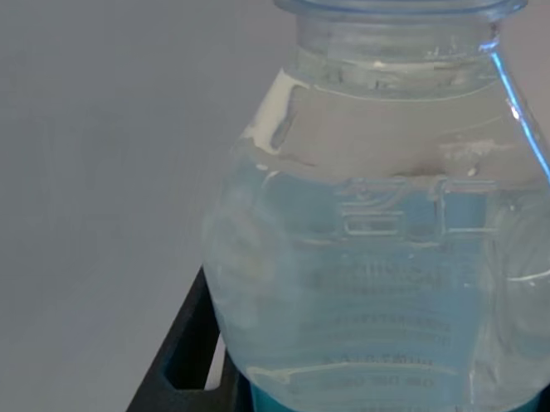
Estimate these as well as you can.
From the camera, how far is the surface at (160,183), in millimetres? 201 millimetres.
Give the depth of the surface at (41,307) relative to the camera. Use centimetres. 19.5 centimetres.
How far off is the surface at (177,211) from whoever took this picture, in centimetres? 21.0 centimetres.
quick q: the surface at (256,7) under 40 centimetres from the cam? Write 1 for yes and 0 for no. 1
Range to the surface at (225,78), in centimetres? 19.9 centimetres.
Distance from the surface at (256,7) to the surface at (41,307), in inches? 5.1 inches.
